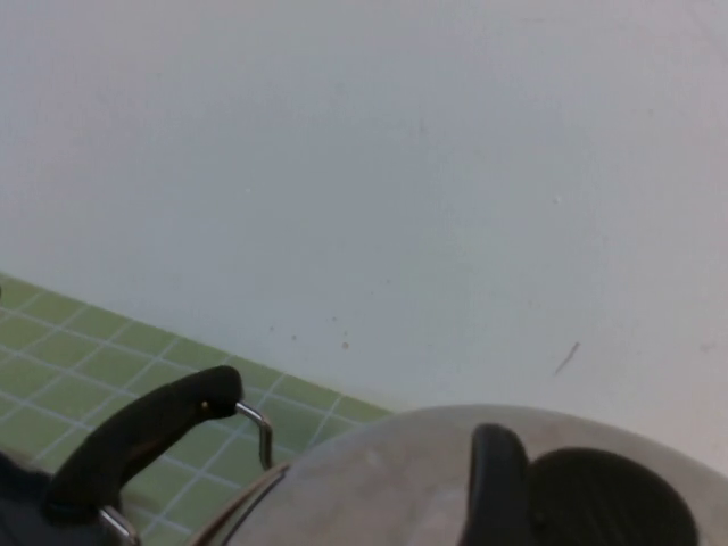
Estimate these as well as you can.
Q: How far off is the point at [502, 504] from whoever took this picture? In m, please.
A: approx. 0.089 metres
Q: What depth does the camera see the point at [420, 281] at? In m, please.
A: approx. 0.439 metres
Q: How much is the distance from the point at [280, 462] to the point at [420, 281]? In m, please.
A: approx. 0.141 metres
Q: How far back from the lens is the point at [698, 71]? In m, please.
A: approx. 0.302 metres
Q: If I'm looking through this camera, how far away is the point at [280, 462]? In m, please.
A: approx. 0.412 metres
Q: Check whether the distance from the camera to the point at [192, 166] exceeds 0.32 metres.
A: yes
Q: depth of the point at [191, 443]
In m, please.
A: approx. 0.420 metres
